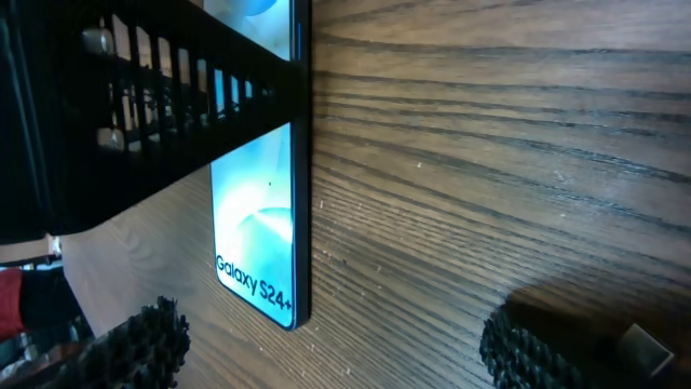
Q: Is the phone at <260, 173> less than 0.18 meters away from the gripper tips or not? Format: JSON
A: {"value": true}
